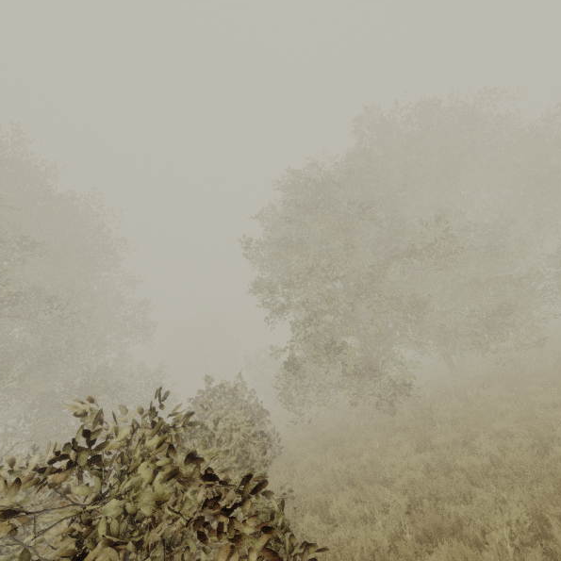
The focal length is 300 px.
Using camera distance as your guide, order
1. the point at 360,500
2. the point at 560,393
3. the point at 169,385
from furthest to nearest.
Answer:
the point at 169,385, the point at 560,393, the point at 360,500

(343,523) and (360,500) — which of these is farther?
(360,500)

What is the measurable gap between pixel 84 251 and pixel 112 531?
2013 centimetres

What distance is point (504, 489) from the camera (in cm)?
540

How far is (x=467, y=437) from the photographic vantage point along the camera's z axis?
769cm

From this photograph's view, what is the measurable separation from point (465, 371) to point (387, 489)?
10.0m

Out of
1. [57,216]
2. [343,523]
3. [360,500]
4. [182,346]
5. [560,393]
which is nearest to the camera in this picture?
[343,523]

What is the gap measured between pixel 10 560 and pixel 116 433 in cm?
150

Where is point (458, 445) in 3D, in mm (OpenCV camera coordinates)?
(4586, 4244, 7636)

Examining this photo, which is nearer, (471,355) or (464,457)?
(464,457)

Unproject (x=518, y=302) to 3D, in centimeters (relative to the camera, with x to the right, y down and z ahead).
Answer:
(1061, 97, 1323)

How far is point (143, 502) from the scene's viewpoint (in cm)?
261

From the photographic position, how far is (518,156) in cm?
1559

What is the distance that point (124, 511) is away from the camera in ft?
9.62

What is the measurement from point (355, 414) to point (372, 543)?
942 centimetres

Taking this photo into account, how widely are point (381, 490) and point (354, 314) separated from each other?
7.79 m

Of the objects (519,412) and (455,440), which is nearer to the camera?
(455,440)

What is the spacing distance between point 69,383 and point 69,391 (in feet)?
1.51

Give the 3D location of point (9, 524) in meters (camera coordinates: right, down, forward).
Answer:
(-2.16, 1.96, 2.45)

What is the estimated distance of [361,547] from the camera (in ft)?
17.1

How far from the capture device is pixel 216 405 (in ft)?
38.1

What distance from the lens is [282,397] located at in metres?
12.4
